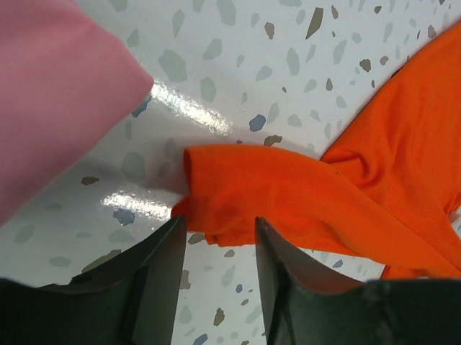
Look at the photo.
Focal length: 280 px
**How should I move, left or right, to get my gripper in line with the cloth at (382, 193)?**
right

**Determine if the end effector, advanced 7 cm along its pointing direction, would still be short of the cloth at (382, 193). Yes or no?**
yes

